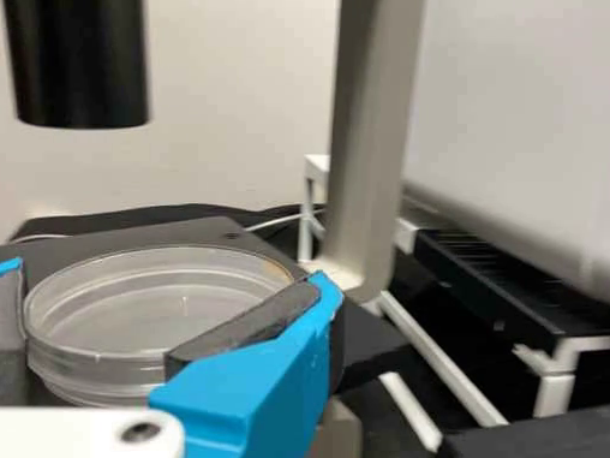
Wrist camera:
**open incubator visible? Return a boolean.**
False

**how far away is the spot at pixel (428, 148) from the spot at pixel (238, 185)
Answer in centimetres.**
51.2 centimeters

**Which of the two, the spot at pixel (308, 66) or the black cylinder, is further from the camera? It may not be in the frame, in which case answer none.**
The spot at pixel (308, 66)

